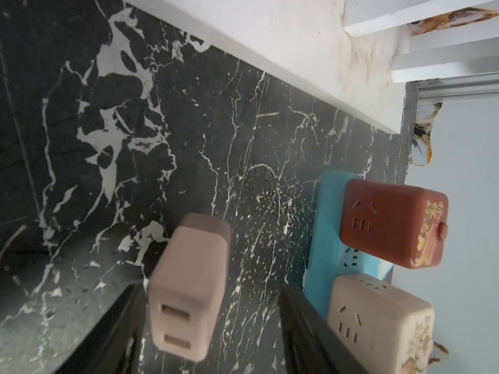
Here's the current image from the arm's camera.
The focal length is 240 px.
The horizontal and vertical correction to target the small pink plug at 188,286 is 0.9 cm left and 1.1 cm up.
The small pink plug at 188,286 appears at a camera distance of 8.7 cm.
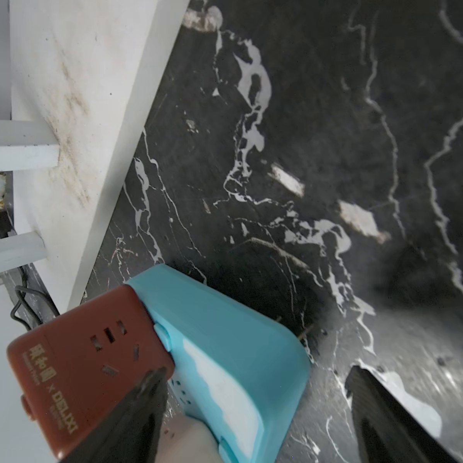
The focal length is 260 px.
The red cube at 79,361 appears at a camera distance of 12.2 cm.
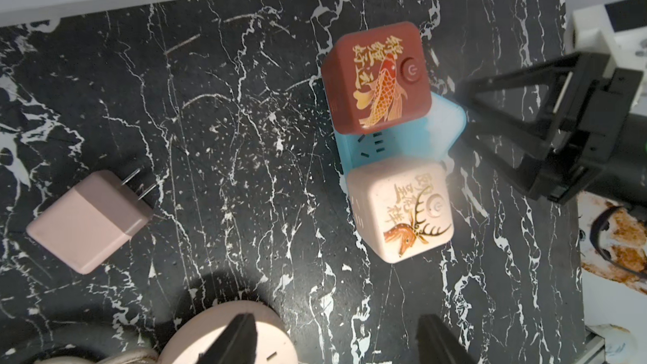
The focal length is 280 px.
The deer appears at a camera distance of 17.5 cm.
